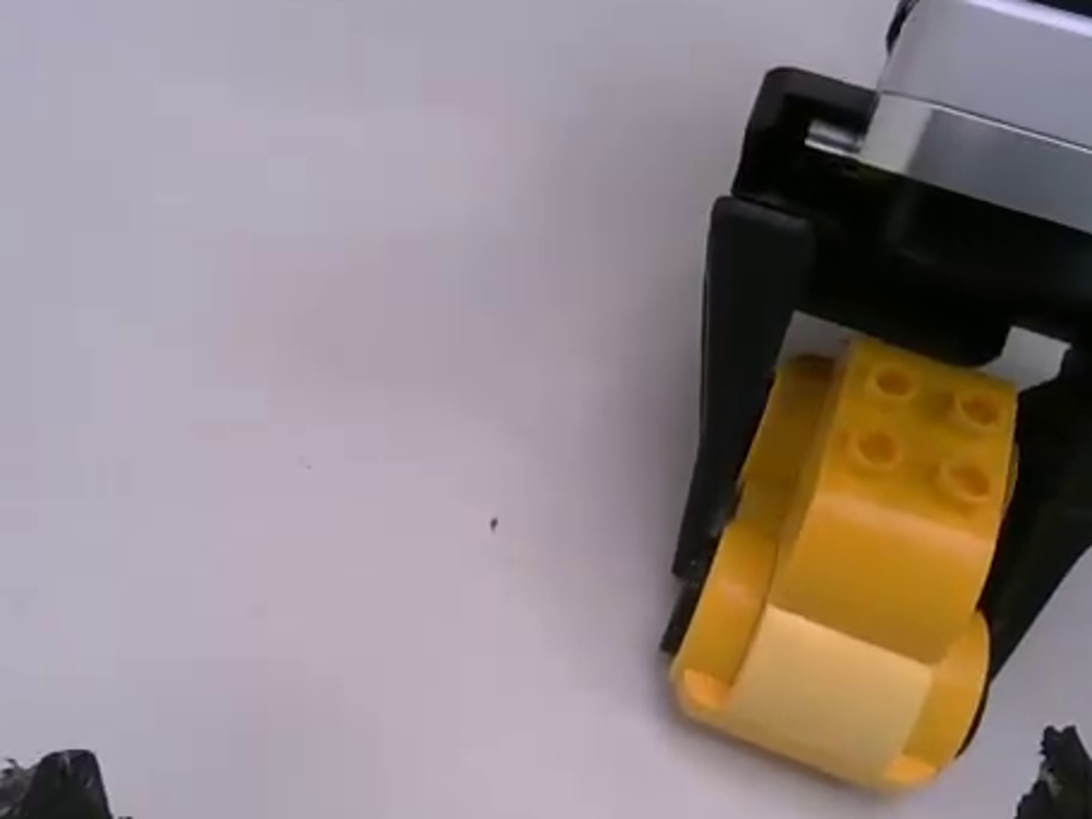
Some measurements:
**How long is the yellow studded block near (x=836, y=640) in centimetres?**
8.1

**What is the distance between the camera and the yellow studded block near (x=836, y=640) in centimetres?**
17.0

